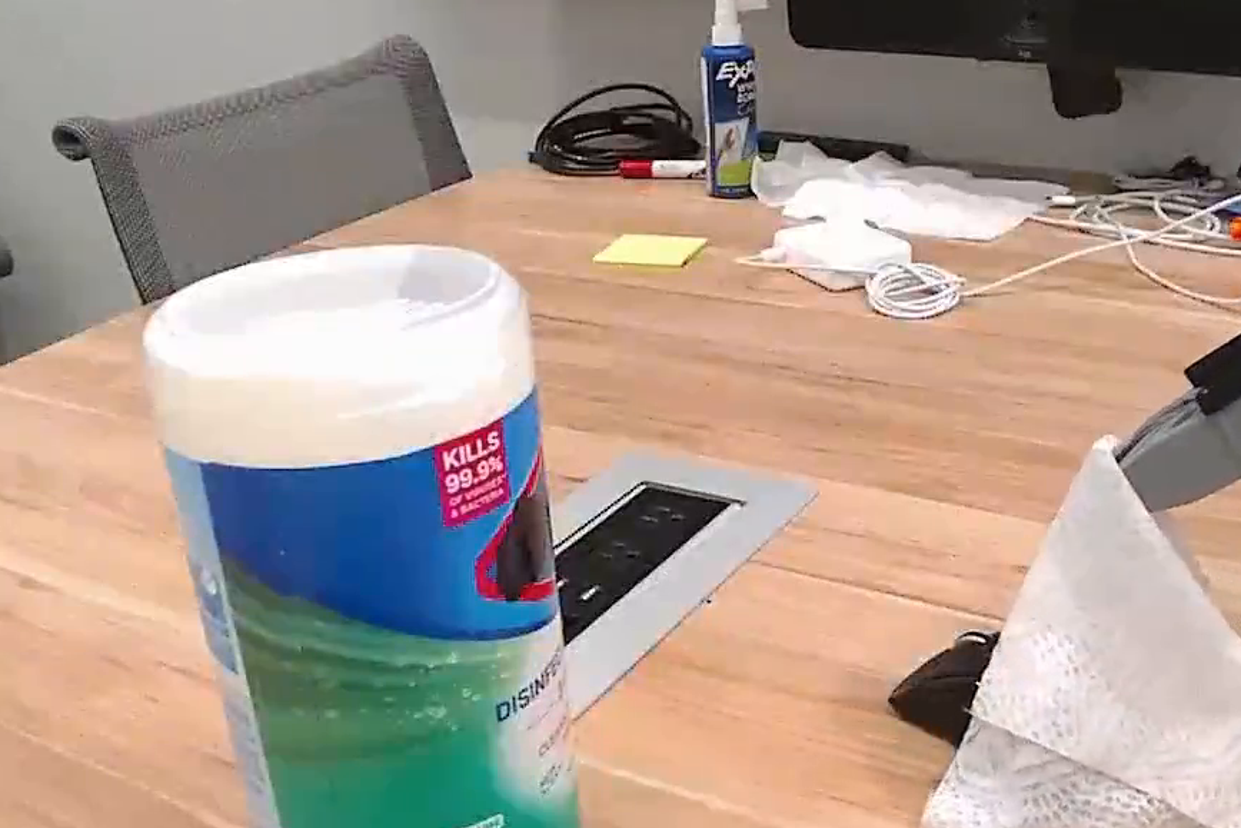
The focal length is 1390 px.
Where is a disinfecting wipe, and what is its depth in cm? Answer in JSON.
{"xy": [349, 421], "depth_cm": 34.8}
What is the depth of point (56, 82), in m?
2.06
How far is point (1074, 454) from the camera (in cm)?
77.7
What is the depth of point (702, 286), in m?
1.08
